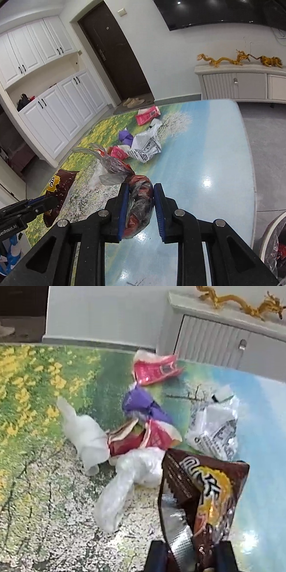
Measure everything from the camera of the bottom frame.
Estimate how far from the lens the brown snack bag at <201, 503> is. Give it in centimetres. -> Roughly 11.7 centimetres from the viewpoint.
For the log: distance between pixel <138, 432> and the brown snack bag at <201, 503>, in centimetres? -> Around 17.0 centimetres.
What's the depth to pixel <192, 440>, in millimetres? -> Maybe 284 millimetres.
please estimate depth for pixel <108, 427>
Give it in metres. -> Approximately 0.334 metres.
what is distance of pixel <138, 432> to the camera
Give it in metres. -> 0.283 metres or so.
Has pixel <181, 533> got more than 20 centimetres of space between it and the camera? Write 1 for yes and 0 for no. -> 0
